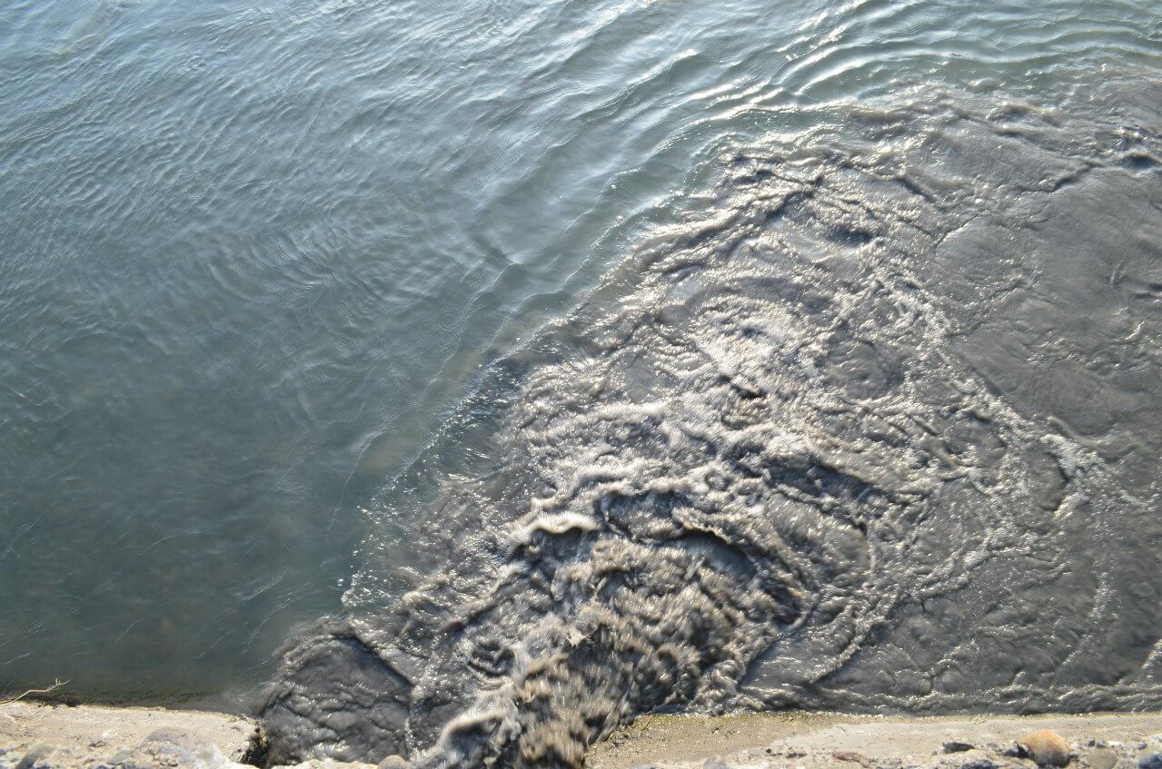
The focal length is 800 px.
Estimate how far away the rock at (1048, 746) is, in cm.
341.8
